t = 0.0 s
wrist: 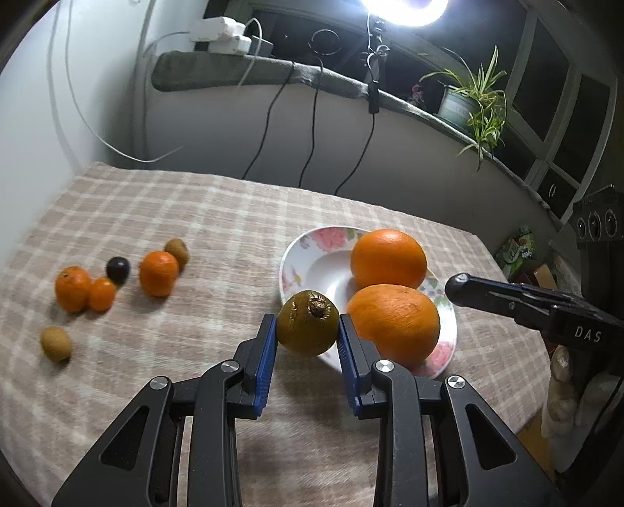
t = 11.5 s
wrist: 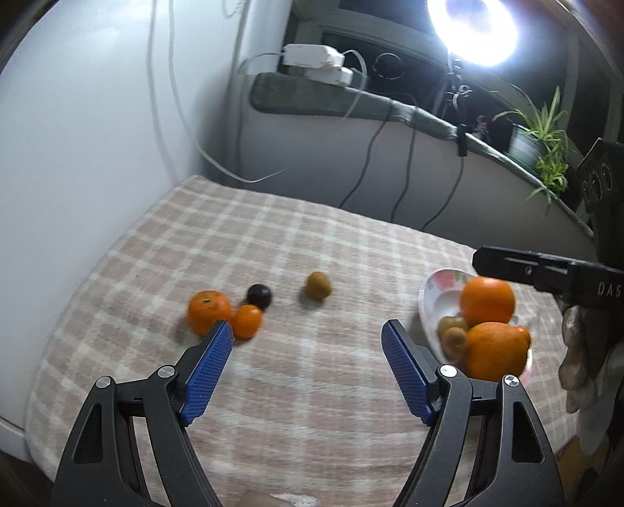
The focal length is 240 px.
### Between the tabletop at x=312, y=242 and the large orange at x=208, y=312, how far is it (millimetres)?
around 168 mm

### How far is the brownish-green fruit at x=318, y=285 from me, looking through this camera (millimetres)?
around 230 mm

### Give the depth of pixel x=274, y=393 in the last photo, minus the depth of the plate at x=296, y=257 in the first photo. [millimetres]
-52 mm

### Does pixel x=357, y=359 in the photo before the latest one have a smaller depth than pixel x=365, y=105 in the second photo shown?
yes

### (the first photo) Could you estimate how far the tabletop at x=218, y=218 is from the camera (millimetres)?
around 266 mm

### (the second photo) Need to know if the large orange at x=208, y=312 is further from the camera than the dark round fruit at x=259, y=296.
no

